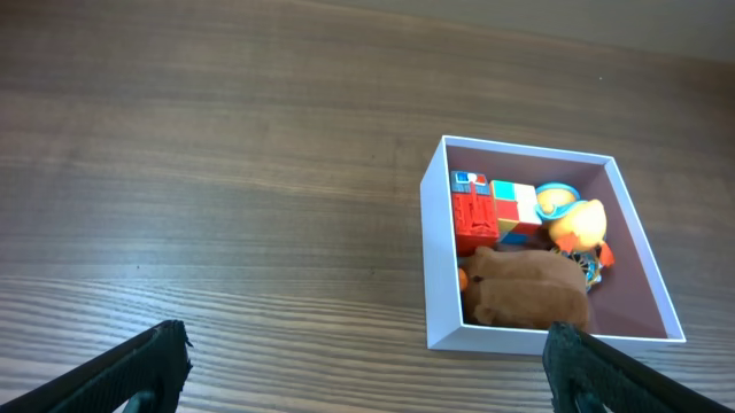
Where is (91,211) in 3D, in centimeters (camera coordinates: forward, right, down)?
(38.1, -28.7, 0.4)

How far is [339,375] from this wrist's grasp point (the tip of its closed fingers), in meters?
0.27

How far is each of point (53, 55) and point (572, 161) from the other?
653mm

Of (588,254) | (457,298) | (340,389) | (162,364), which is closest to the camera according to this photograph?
(162,364)

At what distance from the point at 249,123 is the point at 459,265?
30.6 cm

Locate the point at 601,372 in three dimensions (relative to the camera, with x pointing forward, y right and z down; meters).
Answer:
(0.073, 0.046, 0.032)

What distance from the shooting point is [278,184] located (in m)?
0.43

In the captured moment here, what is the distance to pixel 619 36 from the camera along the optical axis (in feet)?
2.12

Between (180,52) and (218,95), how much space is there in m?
0.10

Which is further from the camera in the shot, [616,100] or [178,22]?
[616,100]

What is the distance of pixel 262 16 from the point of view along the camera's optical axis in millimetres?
578

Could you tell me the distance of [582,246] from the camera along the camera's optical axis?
0.37 m

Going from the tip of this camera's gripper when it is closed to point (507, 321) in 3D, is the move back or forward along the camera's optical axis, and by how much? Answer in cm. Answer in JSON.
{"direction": "forward", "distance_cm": 23.3}

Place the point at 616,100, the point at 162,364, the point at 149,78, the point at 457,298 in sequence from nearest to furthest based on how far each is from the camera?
the point at 162,364 → the point at 457,298 → the point at 149,78 → the point at 616,100

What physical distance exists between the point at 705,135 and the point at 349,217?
1.890ft

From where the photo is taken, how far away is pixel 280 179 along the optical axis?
0.43 meters

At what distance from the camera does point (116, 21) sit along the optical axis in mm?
531

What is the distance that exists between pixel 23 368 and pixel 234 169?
253mm

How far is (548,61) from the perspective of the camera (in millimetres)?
615

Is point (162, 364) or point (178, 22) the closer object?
point (162, 364)

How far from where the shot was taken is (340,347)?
0.35 metres

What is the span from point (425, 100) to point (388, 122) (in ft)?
0.24

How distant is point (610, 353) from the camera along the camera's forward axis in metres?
0.07

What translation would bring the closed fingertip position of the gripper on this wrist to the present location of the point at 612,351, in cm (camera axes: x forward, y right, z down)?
(-2.1, 5.0, -0.5)

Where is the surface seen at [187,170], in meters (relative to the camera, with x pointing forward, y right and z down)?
(0.421, -0.205, -0.043)

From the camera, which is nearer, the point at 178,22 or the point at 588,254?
the point at 588,254

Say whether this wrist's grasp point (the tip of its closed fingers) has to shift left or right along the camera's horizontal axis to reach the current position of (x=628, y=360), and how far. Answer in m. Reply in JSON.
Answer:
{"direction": "right", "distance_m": 0.050}
